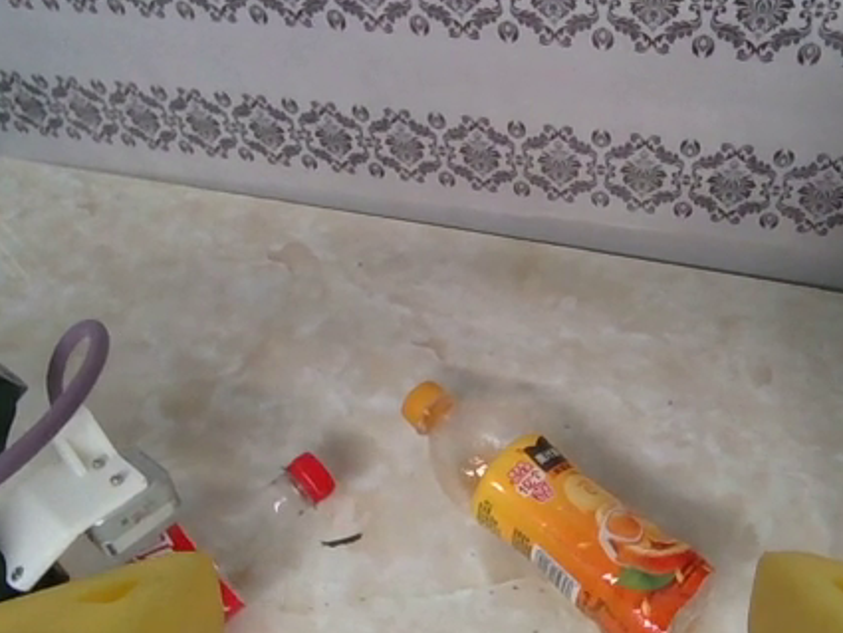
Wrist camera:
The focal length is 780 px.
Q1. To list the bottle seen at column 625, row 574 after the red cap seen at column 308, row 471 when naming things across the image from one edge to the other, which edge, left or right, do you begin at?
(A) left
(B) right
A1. A

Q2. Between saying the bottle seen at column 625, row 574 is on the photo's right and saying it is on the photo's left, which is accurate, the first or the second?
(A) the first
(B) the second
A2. A

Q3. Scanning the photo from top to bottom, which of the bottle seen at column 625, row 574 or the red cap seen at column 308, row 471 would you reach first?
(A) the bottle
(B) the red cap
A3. B

